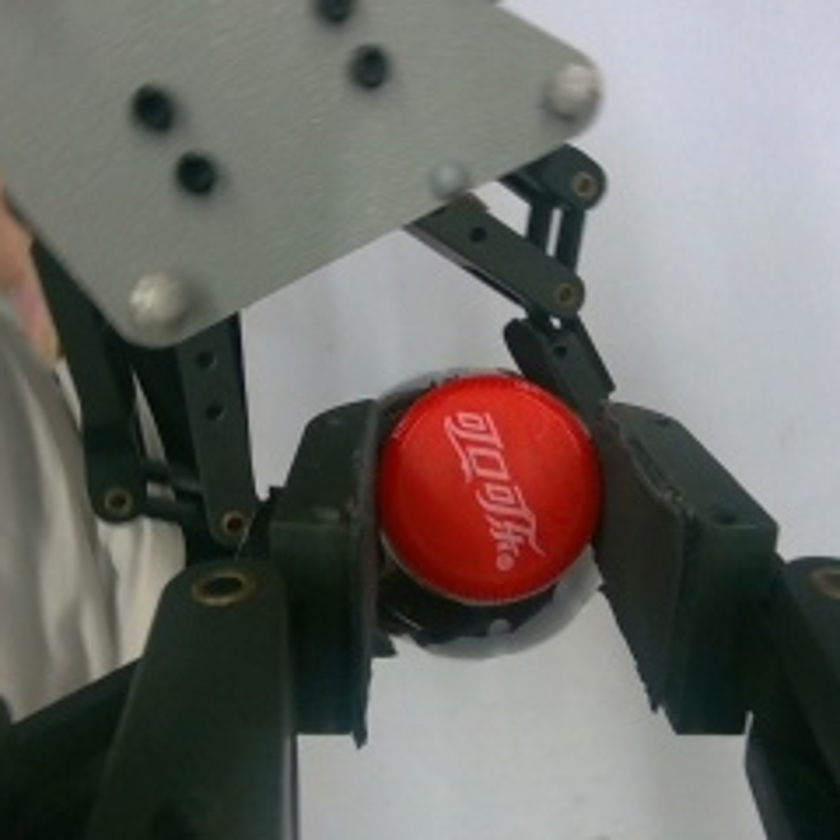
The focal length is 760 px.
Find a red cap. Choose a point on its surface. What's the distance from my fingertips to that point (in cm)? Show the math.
Where the fingertips would meet: at (477, 477), depth: about 11.2 cm
Red cap: at (484, 484), depth: about 9.7 cm
Ahead = object depth - fingertip depth = 9.7 - 11.2 = -1.5 cm
Right of the fingertips: about 0.0 cm
Down from the fingertips: about 0.0 cm
Straight-line distance = sqrt(ahead^2 + right^2 + down^2) = sqrt((-1.5)^2 + 0.0^2 + 0.0^2) = 1.5 cm
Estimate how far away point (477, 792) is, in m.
0.292
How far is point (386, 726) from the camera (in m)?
0.299
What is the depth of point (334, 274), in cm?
33.4
